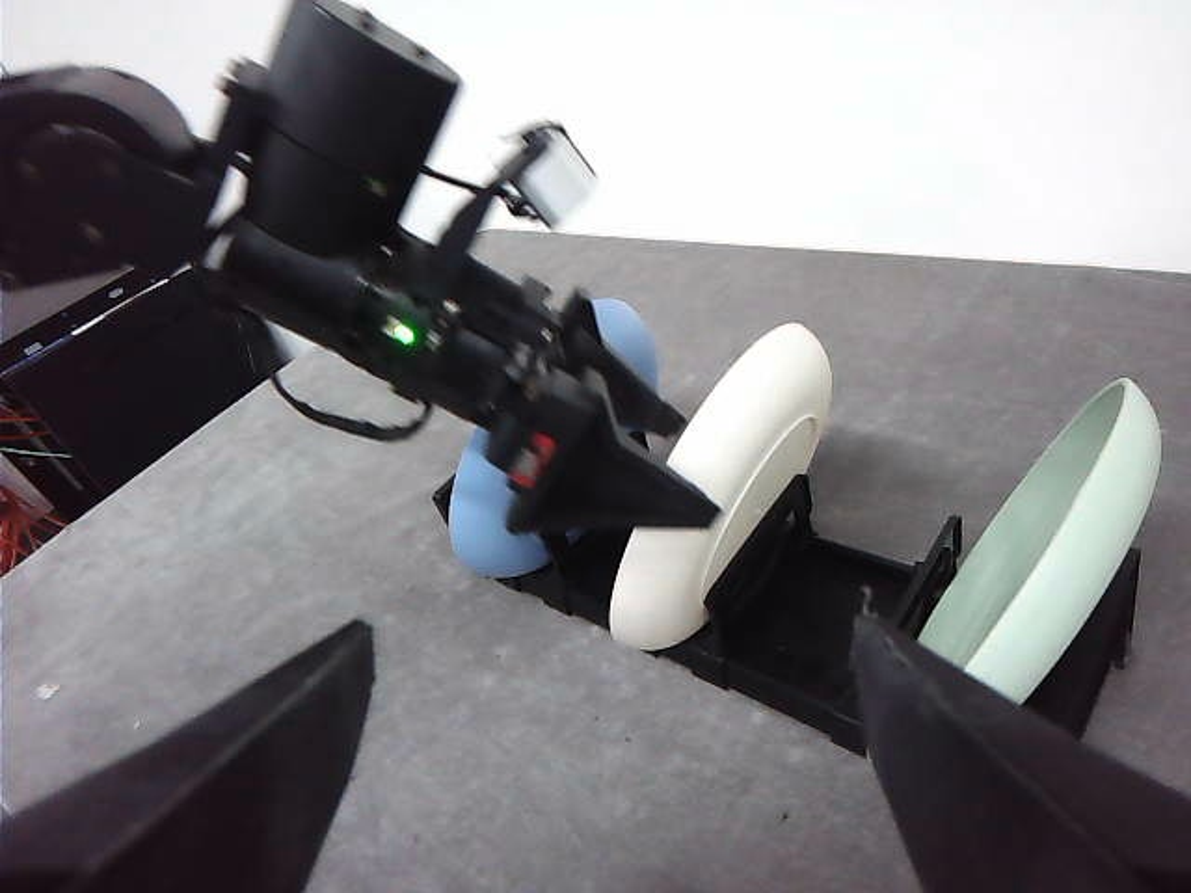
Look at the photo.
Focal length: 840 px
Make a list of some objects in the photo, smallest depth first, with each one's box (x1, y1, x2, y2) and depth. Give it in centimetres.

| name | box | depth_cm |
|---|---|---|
| white plate | [919, 380, 1161, 703] | 28.4 |
| white plate | [610, 324, 832, 651] | 39.6 |
| blue plate | [448, 298, 659, 579] | 47.5 |

